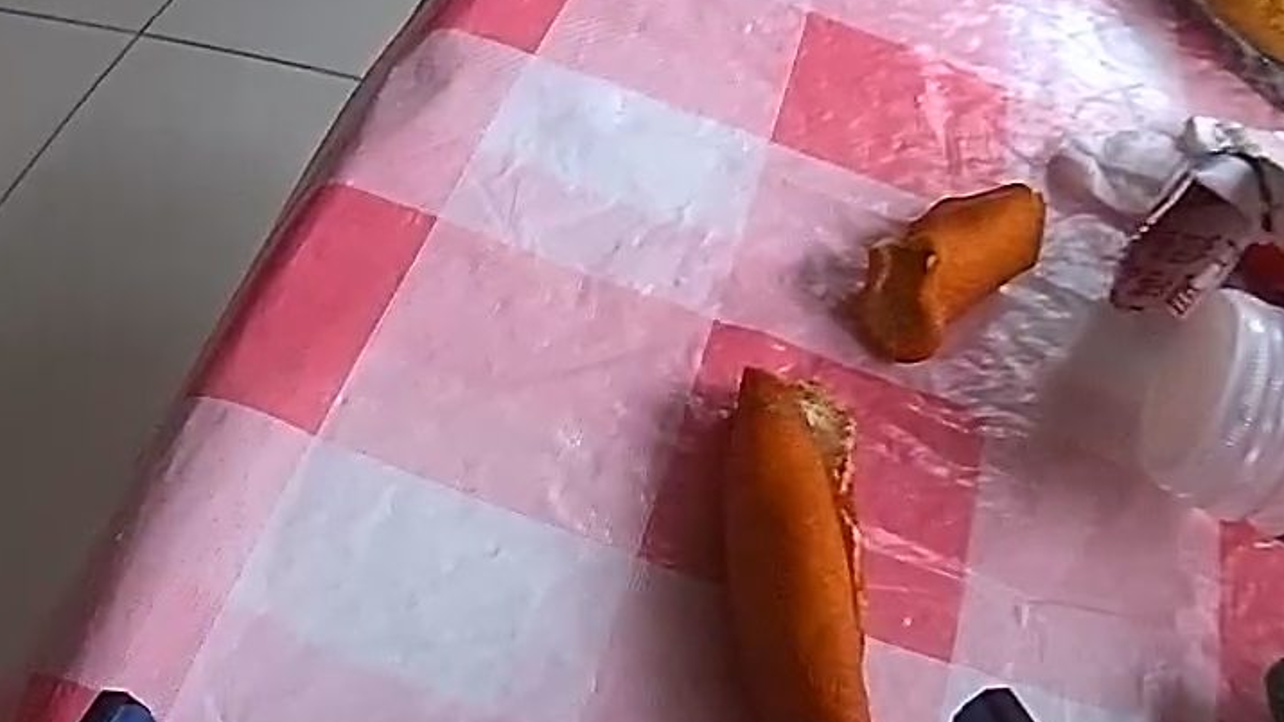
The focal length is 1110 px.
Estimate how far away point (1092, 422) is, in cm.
20.5
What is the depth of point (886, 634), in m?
0.176
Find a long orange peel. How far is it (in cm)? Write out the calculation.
Location: (792, 581)
Edge pixels: (722, 588), (863, 578)
Apparent size = √((863 - 722)² + (588 - 578)²) = 141 px
Real size ≈ 2.2 cm
Distance = focal length × real size / apparent size = 1110 × 2.2 / 141 = 17.3 cm
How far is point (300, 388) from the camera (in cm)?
18.9
